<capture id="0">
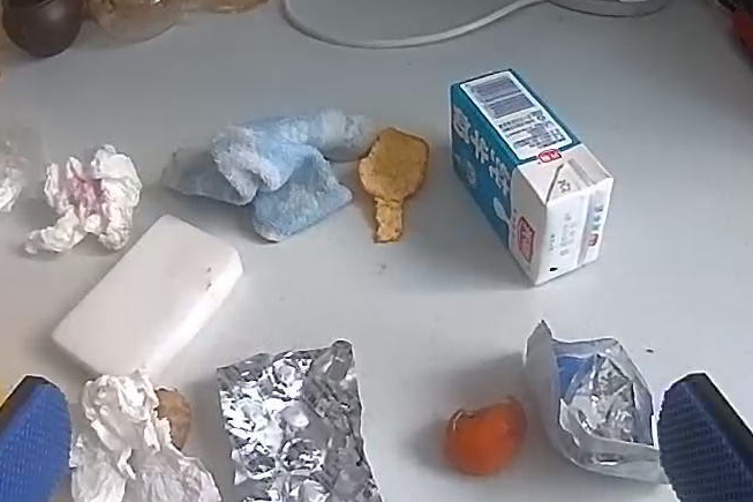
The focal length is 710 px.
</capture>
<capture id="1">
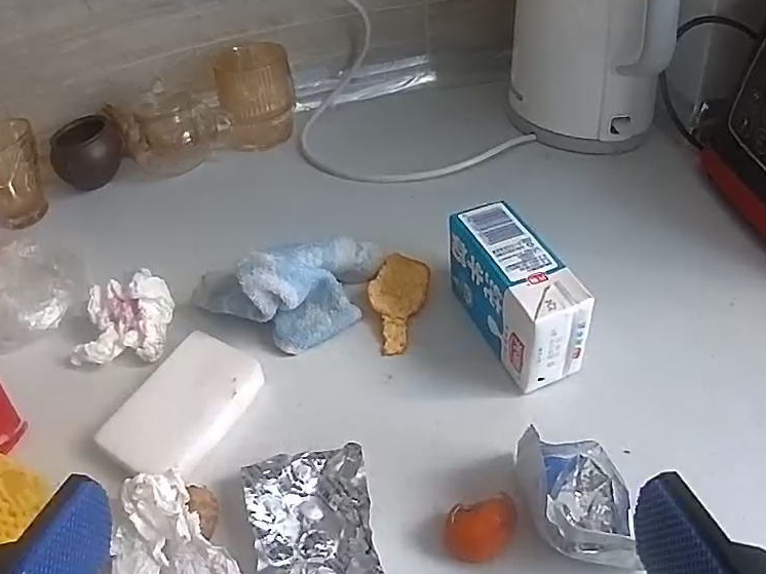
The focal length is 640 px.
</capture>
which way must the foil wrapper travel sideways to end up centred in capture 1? left
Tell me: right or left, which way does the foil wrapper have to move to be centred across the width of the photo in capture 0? left
